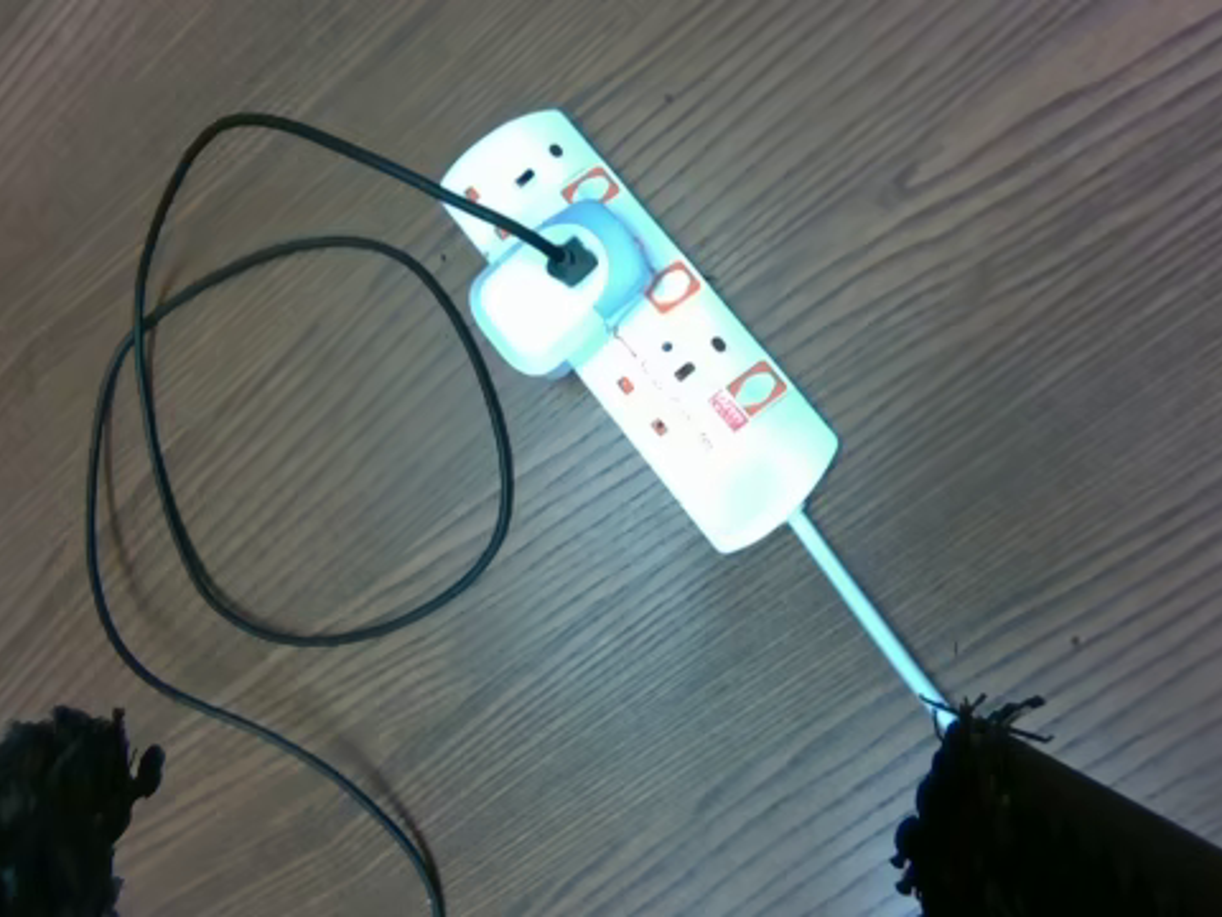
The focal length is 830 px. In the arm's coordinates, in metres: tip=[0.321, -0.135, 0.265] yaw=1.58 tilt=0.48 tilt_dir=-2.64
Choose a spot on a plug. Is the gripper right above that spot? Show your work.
Plug: at (556, 304)
Spot straight below the gripper: (688, 529)
Gap right in the image: about -0.046 m
Gap up in the image: about 0.089 m
Image right, in the arm's axes = (cos(yaw), sin(yaw)) = (cos(1.58), sin(1.58)) = (-0.009, 1.000)
Image up, in the arm's axes = (-sin(yaw), cos(yaw)) = (-1.000, -0.009)
Move = gap right * image right + gap up * image up = -0.046 * (-0.009, 1.000) + 0.089 * (-1.000, -0.009) = (-0.089, -0.047) m
New position = tip + move = (0.321, -0.135) + (-0.089, -0.047) = (0.232, -0.182) m
Length of the move = sqrt((-0.089)^2 + (-0.047)^2) = 0.101 m
Lined up (within 0.02 m)? 0.101 >= 0.02, so no
